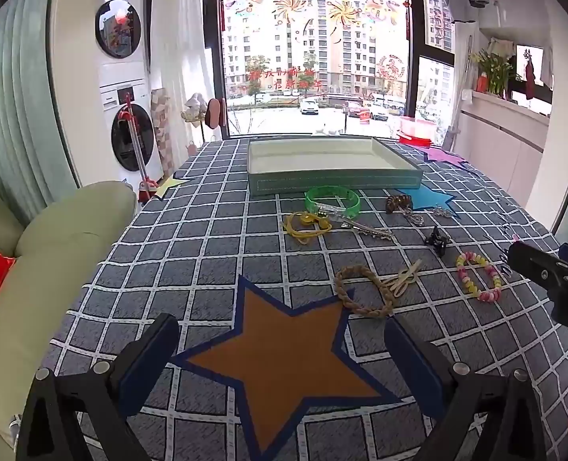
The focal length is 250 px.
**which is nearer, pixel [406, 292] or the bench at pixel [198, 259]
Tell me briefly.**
The closer one is pixel [406, 292].

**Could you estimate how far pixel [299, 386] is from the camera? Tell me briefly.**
Close to 13.8 cm.

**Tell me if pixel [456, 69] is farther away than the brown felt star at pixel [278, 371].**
Yep.

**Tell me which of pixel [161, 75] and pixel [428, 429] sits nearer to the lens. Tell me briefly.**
Pixel [428, 429], I think.

